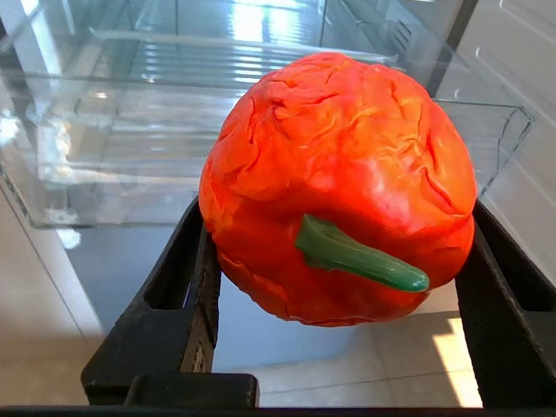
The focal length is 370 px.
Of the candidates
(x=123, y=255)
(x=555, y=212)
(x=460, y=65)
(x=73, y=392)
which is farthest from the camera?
(x=73, y=392)

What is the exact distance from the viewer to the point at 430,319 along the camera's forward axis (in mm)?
1324

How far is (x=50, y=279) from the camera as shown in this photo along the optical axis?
0.869 metres

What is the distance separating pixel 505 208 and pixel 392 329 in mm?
999

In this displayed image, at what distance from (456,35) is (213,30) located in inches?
13.88

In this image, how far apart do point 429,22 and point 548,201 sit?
12.38 inches

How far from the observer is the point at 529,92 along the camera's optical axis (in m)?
0.351

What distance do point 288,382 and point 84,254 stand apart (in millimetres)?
730

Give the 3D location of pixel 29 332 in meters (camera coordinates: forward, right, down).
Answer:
(1.014, -0.643, 0.322)

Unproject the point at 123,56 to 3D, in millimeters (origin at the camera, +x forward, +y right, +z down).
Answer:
(574, -229, -226)

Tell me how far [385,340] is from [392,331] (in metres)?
0.046

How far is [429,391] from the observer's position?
1.156 metres

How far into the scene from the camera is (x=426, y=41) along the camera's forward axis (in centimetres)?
52.0

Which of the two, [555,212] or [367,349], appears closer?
[555,212]

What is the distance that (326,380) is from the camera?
3.769 feet

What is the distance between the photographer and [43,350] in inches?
42.79

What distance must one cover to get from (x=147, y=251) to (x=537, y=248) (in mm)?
610

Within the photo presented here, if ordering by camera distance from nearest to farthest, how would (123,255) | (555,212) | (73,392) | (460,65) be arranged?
(555,212) → (460,65) → (123,255) → (73,392)

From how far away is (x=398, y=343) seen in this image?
1.252 m

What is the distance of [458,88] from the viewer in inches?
17.96

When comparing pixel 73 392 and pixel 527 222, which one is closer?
pixel 527 222

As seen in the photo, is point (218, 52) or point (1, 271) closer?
point (218, 52)

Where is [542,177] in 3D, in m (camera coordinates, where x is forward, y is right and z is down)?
(0.344, 0.255, -0.030)
